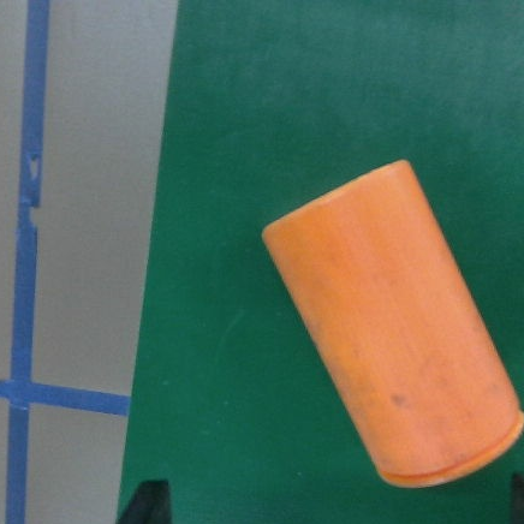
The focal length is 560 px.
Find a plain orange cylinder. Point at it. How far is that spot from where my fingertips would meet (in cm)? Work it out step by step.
Where the fingertips would meet: at (336, 489), depth ≈ 16.0 cm
Plain orange cylinder: at (363, 258), depth ≈ 14.9 cm
Forward = object depth - fingertip depth = 14.9 - 16.0 = -1.1 cm
Right of the fingertips ≈ 0.6 cm
Down from the fingertips ≈ -6.5 cm
Total distance = √(forward² + right² + down²) = √((-1.1)² + 0.6² + (-6.5)²) = 6.6 cm
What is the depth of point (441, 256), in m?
0.155
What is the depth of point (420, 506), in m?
0.187
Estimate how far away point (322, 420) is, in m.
0.185
